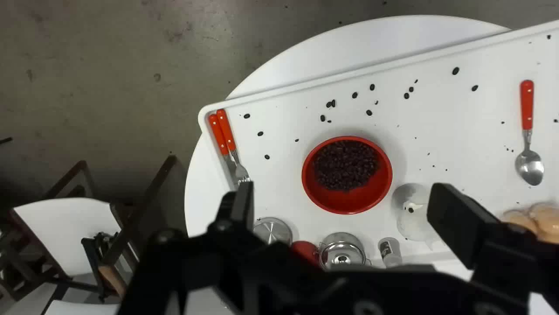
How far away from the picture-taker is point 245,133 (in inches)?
25.70

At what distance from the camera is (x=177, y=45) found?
139.5cm

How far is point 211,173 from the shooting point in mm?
714

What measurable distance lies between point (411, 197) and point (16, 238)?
5.624 ft

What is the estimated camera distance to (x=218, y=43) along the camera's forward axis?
1372mm

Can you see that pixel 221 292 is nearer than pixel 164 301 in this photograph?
No

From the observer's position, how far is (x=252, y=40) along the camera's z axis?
53.16 inches

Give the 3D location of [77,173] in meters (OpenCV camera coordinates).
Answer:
(-1.070, 0.086, 1.698)

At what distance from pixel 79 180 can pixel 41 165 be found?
246 millimetres

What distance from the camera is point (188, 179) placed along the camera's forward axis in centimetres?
72.8

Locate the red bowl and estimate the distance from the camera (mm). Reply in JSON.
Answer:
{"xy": [354, 199], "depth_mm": 647}

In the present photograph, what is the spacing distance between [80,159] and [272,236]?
145.8 cm

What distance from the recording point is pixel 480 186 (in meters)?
0.63

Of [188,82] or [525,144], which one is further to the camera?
[188,82]

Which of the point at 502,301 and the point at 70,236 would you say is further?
the point at 70,236

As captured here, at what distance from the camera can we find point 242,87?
24.31 inches

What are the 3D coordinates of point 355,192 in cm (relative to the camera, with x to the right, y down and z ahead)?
(15.5, 7.1, 65.3)

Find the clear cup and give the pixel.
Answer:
(413,225)

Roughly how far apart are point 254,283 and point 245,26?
1.37 metres
